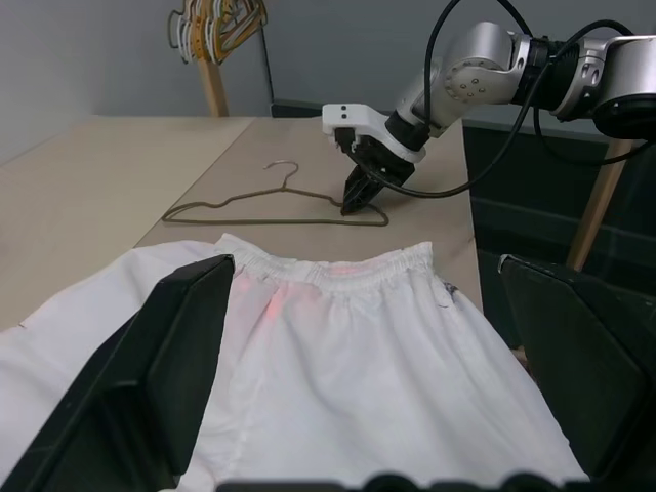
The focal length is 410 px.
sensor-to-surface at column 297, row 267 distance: 38.4 centimeters
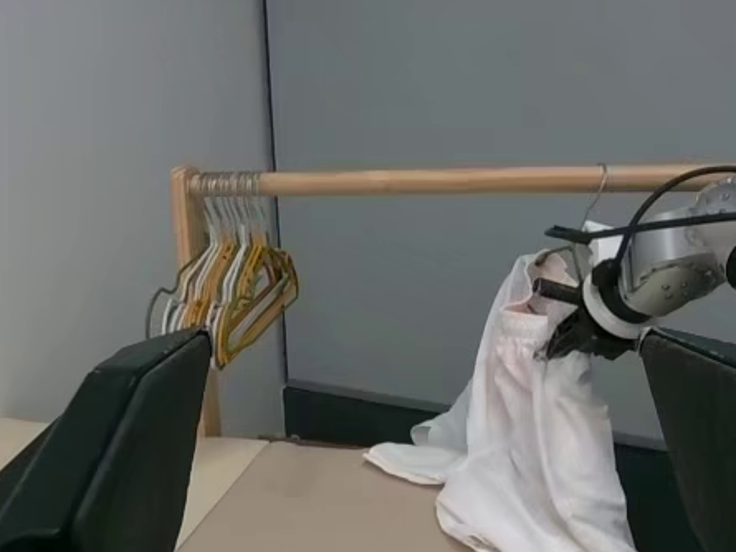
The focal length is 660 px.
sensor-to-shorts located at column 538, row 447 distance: 57.4 centimeters
